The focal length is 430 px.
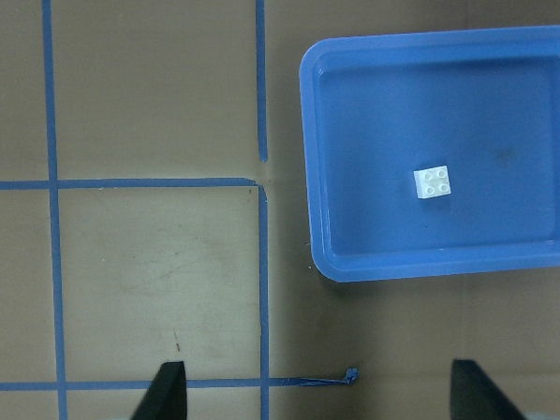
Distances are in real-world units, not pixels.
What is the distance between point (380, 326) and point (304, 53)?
332 mm

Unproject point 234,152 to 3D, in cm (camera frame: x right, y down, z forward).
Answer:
(-5.2, -6.6, 50.2)

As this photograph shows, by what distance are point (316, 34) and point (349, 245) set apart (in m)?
0.246

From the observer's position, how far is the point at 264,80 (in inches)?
19.58

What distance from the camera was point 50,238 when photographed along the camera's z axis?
1.663 feet

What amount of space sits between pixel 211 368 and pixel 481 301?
1.089 feet

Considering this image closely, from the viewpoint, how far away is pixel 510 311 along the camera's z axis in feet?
1.690

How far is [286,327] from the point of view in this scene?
515 millimetres

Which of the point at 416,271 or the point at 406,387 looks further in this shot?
the point at 406,387

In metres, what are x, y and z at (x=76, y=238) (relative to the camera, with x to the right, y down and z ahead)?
(-0.236, 0.033, 0.507)

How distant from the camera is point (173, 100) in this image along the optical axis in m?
0.498

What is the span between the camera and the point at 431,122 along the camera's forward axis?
0.500 m

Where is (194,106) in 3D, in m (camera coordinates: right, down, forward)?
(-0.098, -0.119, 0.499)

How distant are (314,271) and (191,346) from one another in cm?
17.0

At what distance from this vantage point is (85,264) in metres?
0.509

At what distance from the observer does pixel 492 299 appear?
51.4cm

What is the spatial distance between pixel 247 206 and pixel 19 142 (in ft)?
0.887

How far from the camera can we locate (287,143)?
1.646 ft

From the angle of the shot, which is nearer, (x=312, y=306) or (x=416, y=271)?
(x=416, y=271)

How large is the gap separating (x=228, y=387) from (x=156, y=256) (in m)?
0.178
